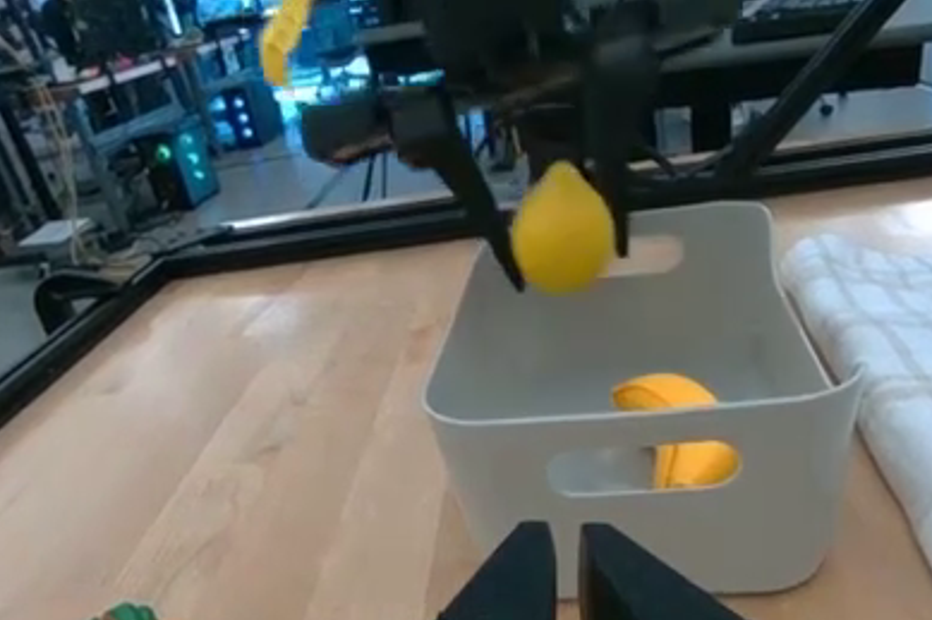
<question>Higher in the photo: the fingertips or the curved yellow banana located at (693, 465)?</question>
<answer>The curved yellow banana located at (693, 465).</answer>
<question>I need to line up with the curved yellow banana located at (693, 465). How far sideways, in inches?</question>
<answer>Right 2.1 inches.</answer>
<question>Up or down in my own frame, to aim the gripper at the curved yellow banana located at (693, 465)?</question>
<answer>Down.</answer>
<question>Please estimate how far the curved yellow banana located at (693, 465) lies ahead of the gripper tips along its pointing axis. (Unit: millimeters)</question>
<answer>Around 142 millimeters.</answer>
